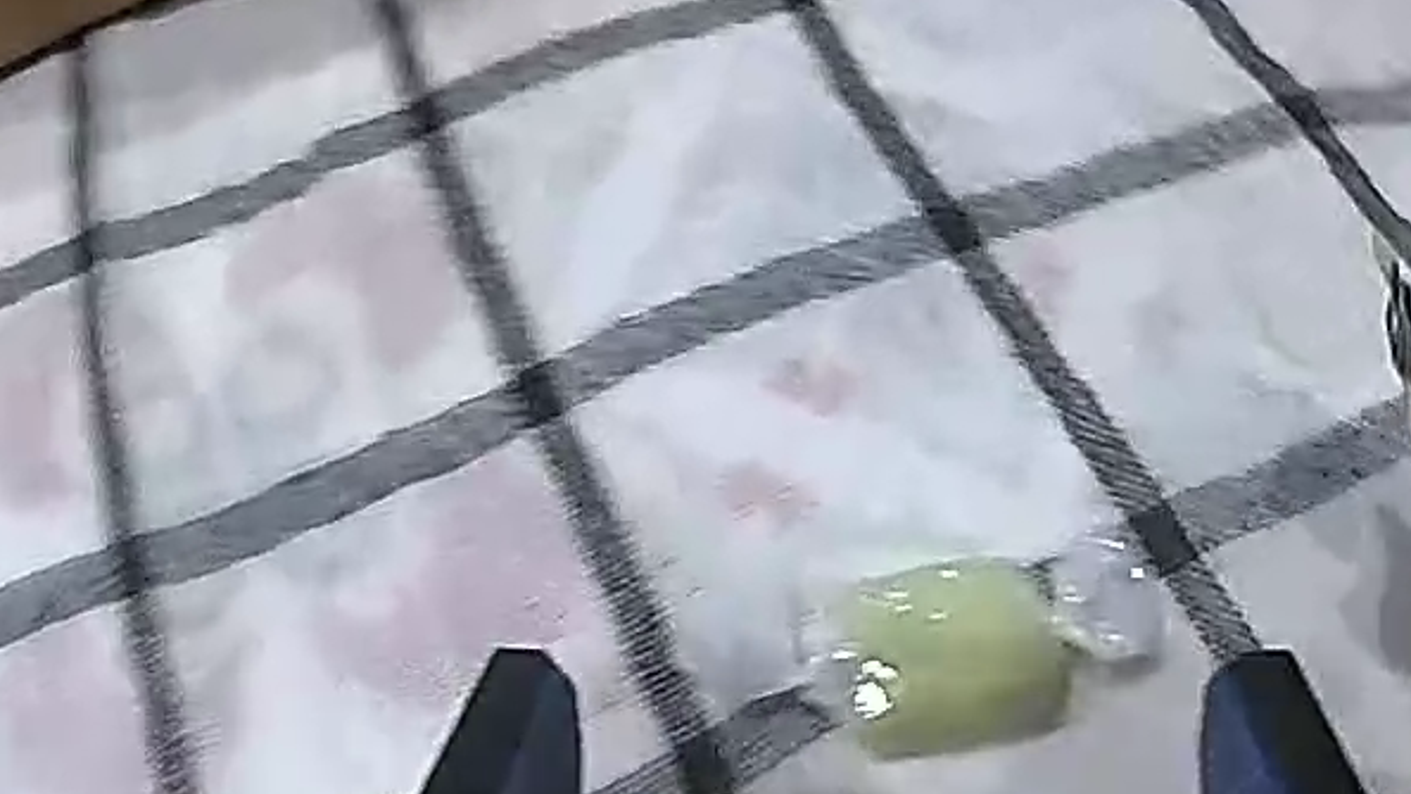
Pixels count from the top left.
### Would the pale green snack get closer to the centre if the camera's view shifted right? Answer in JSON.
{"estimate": "yes"}

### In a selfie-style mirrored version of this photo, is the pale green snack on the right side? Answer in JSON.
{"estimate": "no"}

